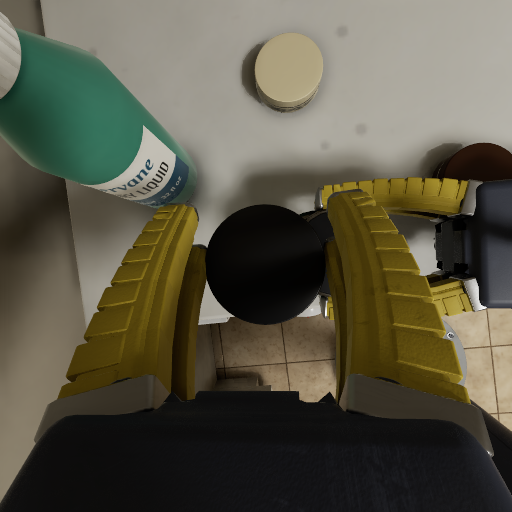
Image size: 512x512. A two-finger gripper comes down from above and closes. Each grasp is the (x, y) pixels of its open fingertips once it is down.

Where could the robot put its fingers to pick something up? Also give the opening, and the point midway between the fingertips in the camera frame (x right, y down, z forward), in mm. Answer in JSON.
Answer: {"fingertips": [[249, 79], [327, 78]], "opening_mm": 90, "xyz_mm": [37, -204, 280]}

